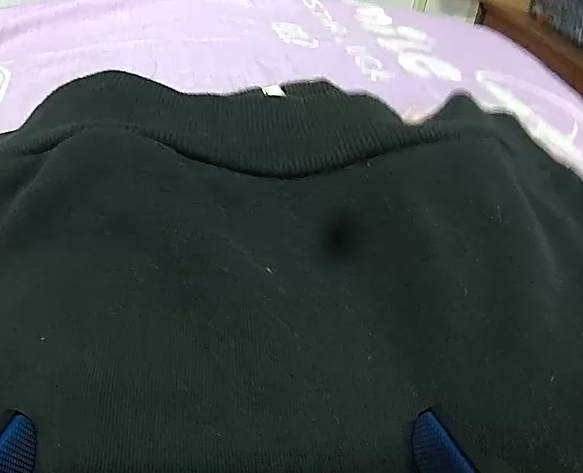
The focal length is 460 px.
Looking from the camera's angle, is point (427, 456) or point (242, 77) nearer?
point (427, 456)

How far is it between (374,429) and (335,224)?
6.3cm

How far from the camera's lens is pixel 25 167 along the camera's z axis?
137 mm

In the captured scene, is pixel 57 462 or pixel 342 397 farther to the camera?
pixel 342 397

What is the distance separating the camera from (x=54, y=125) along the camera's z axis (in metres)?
0.152

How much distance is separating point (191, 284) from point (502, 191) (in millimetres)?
107

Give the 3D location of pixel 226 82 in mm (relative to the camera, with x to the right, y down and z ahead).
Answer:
(-41, -104, 298)

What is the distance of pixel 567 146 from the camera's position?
340 mm

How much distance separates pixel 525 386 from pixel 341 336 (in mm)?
53

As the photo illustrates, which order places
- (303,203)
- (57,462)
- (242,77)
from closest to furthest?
(57,462) < (303,203) < (242,77)

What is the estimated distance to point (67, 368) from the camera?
3.77 inches

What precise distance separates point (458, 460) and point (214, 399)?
54 mm

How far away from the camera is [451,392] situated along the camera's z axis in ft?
0.351

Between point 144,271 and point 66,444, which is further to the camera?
point 144,271

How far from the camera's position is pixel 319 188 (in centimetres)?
14.8

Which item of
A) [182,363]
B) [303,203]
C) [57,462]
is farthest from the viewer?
[303,203]

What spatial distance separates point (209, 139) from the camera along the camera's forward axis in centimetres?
15.6

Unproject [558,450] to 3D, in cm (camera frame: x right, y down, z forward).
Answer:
(7.2, 5.2, 9.7)

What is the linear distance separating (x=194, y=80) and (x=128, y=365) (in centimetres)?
23.9

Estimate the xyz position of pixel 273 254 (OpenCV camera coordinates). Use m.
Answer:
(-0.005, 0.005, 0.129)

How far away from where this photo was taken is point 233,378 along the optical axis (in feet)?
0.330

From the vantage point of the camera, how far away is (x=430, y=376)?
0.360 ft

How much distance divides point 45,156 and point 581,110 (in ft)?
1.657
